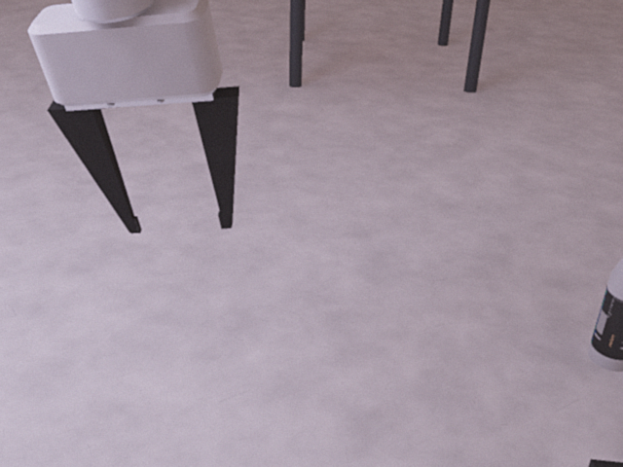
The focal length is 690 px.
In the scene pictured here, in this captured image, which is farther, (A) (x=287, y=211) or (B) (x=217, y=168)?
(A) (x=287, y=211)

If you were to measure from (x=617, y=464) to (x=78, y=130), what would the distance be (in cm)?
48.5

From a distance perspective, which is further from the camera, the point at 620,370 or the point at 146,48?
the point at 620,370

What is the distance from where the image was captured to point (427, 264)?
888 mm

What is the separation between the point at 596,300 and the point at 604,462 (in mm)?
315

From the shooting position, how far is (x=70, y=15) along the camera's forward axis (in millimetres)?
431

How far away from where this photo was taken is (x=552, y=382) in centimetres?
70.0

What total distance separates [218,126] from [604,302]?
45.1cm

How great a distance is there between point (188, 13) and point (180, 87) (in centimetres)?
4.8

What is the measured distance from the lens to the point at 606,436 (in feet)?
2.10

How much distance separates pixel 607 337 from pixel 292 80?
37.50 inches

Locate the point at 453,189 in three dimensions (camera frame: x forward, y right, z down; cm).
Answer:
(107.9, 22.1, -6.9)

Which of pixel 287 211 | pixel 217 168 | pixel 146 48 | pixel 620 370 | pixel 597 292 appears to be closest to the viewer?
pixel 146 48

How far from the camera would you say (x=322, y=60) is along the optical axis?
1.67 m

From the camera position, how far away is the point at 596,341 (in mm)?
720

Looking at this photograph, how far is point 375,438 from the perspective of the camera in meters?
0.63

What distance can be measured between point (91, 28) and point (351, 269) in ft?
1.69

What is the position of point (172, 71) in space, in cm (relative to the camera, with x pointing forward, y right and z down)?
(43.6, -8.8, -10.2)

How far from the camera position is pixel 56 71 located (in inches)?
17.30

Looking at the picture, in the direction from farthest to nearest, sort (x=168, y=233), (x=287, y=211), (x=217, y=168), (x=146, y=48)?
(x=287, y=211) → (x=168, y=233) → (x=217, y=168) → (x=146, y=48)

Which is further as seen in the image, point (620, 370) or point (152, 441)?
point (620, 370)

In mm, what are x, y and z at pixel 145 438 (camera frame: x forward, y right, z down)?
(621, -149, 184)

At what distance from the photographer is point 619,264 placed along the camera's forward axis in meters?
0.68
